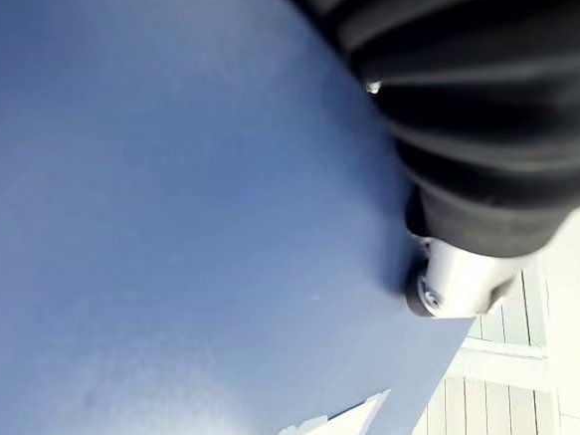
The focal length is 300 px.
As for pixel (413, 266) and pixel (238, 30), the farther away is pixel (413, 266).
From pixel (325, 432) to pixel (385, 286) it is 0.07m.
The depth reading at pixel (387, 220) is 0.09m.
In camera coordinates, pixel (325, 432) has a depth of 0.12m.
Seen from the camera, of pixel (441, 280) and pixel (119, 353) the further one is pixel (441, 280).
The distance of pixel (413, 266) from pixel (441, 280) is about 0.01m.
